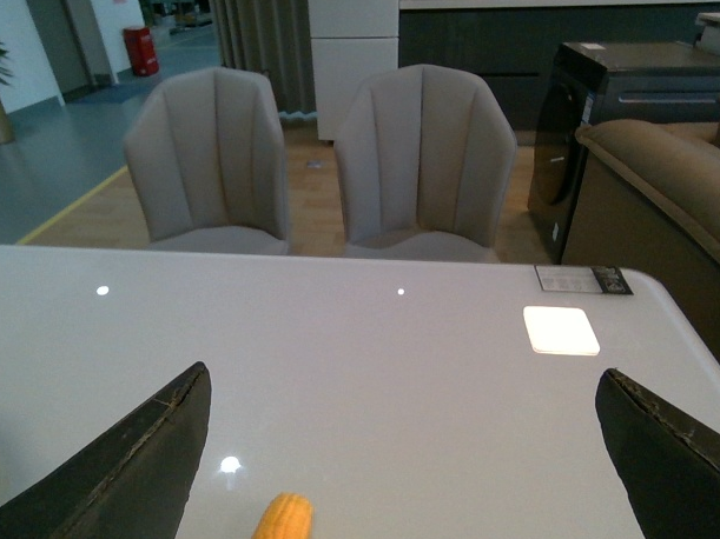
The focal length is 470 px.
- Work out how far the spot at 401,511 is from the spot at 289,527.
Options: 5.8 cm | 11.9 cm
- 11.9 cm
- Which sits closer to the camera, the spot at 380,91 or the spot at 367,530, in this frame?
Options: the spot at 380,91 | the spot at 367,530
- the spot at 367,530
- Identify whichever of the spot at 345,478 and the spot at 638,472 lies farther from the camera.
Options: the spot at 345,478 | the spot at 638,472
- the spot at 345,478
